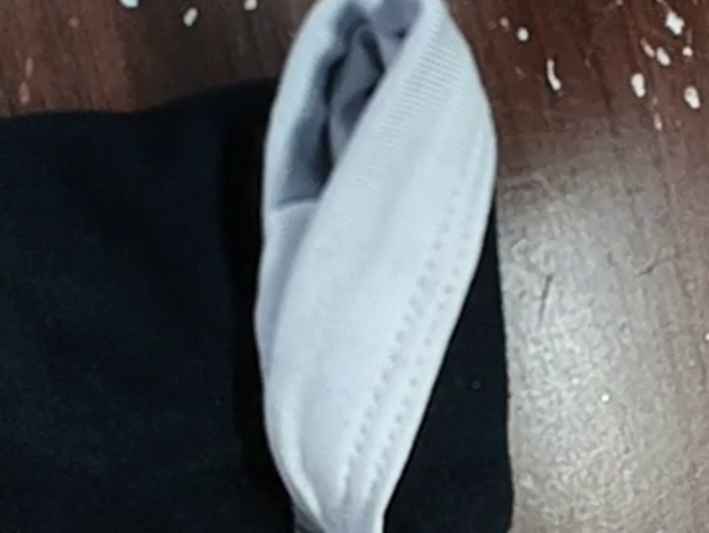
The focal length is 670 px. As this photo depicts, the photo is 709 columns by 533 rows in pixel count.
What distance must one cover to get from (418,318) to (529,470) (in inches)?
2.23

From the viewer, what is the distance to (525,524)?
10.9 centimetres

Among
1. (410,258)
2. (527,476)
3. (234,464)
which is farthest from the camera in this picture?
(527,476)

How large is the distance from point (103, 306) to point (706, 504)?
0.391 ft

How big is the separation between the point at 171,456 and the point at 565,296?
0.068 m

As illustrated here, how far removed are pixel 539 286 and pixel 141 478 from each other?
6.9cm

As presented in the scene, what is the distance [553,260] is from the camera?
109mm

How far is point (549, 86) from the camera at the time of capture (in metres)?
0.107

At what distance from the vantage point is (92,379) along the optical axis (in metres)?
0.084

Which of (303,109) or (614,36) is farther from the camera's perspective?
(614,36)

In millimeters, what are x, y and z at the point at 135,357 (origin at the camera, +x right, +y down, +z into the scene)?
(-29, 12, 85)

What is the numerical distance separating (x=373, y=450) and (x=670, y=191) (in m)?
0.079

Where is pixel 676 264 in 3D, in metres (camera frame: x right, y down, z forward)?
(0.060, 0.000, 0.114)

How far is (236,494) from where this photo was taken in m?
0.088

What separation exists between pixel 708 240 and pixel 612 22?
0.046 m

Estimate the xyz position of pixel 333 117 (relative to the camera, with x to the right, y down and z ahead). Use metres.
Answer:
(-0.002, -0.015, 0.069)

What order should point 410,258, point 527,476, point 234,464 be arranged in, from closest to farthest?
point 410,258 → point 234,464 → point 527,476

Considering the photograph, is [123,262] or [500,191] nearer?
[123,262]

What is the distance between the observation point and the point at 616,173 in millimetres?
111

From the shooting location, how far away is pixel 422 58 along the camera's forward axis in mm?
65

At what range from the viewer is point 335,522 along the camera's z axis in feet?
0.243

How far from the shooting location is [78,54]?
0.298 feet
